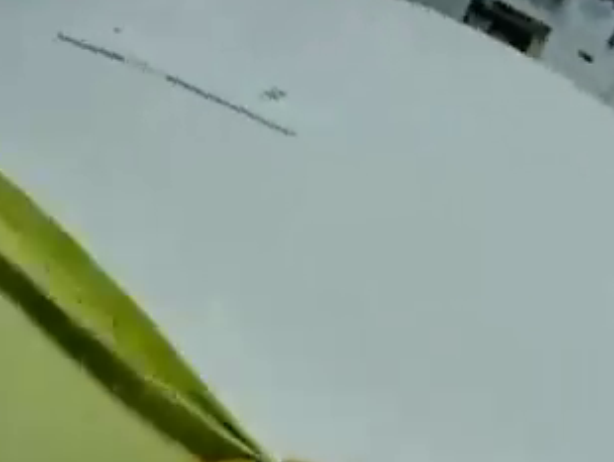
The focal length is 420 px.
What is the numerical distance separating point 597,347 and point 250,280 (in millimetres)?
190

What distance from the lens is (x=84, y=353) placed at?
12.1cm

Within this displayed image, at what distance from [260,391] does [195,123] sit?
0.576 feet

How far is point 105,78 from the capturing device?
28.2 cm

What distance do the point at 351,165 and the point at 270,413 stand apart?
6.24 inches

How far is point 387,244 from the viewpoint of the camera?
20.6 cm

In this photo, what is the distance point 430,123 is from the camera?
319 millimetres

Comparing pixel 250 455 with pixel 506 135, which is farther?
pixel 506 135

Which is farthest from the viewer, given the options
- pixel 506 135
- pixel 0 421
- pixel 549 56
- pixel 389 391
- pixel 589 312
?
pixel 549 56

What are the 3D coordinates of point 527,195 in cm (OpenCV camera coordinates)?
(16.1, -2.8, 27.6)

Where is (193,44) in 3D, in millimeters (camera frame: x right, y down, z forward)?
(-100, -173, 349)

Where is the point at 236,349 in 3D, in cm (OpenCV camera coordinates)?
(-2.6, 4.4, 14.9)

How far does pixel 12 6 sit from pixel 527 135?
66.1cm

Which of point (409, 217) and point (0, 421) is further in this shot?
point (409, 217)

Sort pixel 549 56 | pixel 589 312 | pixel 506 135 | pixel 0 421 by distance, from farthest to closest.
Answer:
pixel 549 56 → pixel 506 135 → pixel 589 312 → pixel 0 421

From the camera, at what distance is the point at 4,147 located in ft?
0.675

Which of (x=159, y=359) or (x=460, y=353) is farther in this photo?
(x=460, y=353)

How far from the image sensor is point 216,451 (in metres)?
0.110

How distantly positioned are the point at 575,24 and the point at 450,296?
2007mm

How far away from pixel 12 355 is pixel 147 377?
0.050m

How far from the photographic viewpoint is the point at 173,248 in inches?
6.98

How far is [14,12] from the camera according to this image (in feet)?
1.319

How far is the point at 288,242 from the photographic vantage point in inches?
7.62
